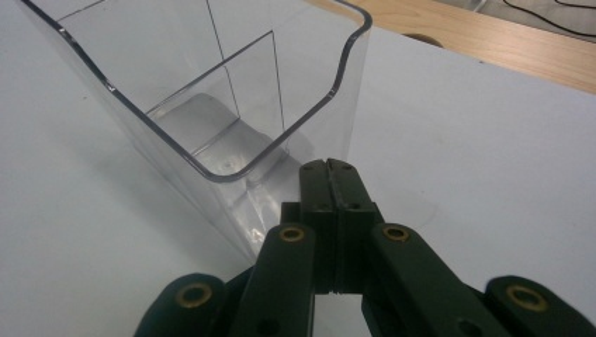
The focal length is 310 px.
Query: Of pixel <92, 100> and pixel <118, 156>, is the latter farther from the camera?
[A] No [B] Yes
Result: [A] No
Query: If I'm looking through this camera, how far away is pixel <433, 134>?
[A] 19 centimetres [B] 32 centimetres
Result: [A] 19 centimetres
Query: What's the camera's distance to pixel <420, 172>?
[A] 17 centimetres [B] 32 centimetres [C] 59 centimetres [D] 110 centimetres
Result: [A] 17 centimetres
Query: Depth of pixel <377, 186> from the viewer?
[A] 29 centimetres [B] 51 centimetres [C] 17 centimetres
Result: [C] 17 centimetres
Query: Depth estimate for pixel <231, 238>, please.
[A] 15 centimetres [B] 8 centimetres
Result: [A] 15 centimetres
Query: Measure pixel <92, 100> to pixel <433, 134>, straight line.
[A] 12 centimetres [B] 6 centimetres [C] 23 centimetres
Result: [C] 23 centimetres
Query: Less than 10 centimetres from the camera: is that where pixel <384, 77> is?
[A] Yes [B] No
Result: [B] No
